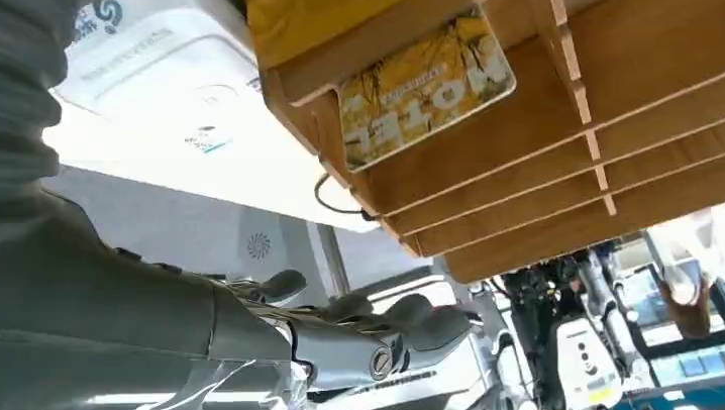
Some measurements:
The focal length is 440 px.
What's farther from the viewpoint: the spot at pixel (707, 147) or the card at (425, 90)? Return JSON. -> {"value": "spot at pixel (707, 147)"}
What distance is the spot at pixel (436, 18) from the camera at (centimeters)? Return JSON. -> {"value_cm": 14}
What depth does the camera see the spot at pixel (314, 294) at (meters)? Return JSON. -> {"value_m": 1.49}
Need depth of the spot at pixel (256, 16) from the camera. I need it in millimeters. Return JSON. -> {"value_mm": 170}
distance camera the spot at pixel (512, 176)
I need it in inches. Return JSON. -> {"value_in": 8}
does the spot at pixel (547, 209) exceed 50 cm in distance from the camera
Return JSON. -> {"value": false}
